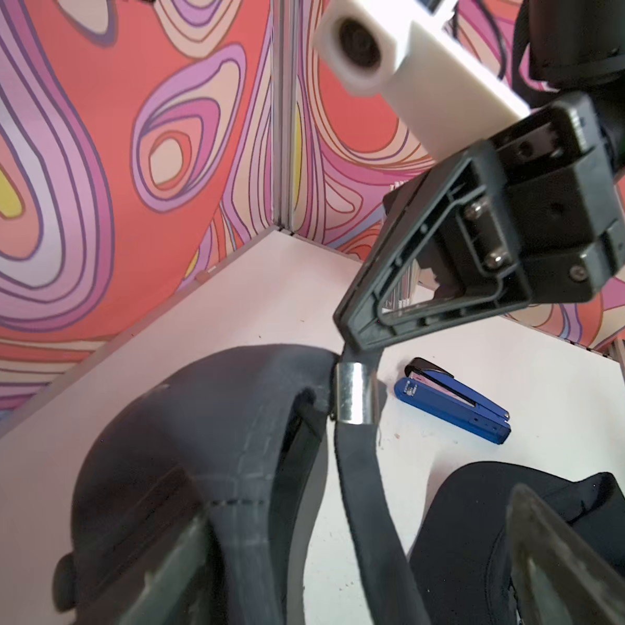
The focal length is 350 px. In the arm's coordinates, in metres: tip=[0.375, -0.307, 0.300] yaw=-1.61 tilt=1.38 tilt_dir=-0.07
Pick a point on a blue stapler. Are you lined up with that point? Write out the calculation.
Blue stapler: at (430, 389)
Where the gripper would land if lowered vertically: (352, 544)
Error right in the picture ≈ 0.130 m
Error up in the picture ≈ 0.261 m
Picture right, in the arm's axes = (cos(yaw), sin(yaw)) = (cos(-1.61), sin(-1.61)) = (-0.039, -0.999)
Picture up, in the arm's axes = (-sin(yaw), cos(yaw)) = (0.999, -0.039)
Move = error right × picture right + error up × picture up = 0.130 × (-0.039, -0.999) + 0.261 × (0.999, -0.039) = (0.256, -0.140) m
New position = tip + move = (0.375, -0.307) + (0.256, -0.140) = (0.631, -0.447) m
Length of the move = √(0.256² + (-0.140)²) = 0.292 m
Lined up (within 0.02 m)? 0.292 ≥ 0.02, so no
